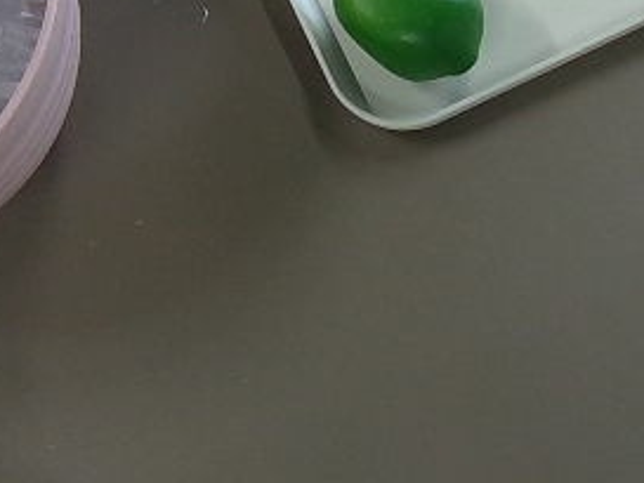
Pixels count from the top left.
What's the distance to the surface at 74,276 from the camera position? 46.9 centimetres
I need the actual distance from the surface at 626,429 to the surface at 218,429, not the on-screen one. 15.7 centimetres
Say the depth of the surface at 102,422. 44.8 centimetres
what is distance of the surface at 626,429 to the camera 40.8 centimetres
